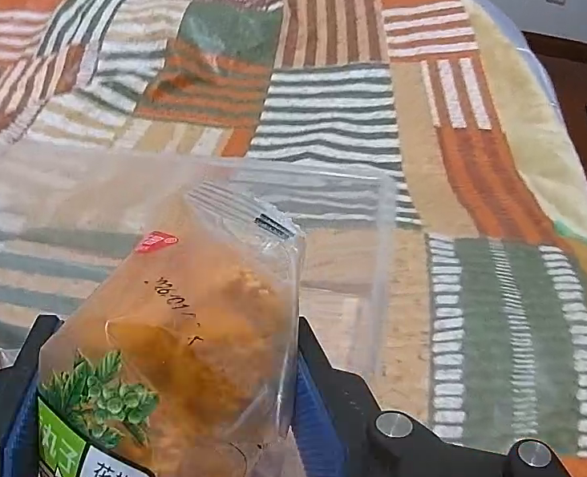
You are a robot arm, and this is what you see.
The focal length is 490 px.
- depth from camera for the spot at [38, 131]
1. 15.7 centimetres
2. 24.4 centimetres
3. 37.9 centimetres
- 3
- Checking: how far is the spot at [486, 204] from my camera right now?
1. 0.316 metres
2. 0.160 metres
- 1
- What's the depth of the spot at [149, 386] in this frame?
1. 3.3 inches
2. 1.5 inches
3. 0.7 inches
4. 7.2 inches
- 1
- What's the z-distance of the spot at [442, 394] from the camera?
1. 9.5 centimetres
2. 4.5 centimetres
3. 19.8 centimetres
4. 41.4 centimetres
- 3
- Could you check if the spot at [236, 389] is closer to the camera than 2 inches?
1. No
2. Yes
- 1
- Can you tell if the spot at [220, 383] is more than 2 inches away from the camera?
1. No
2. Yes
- 2
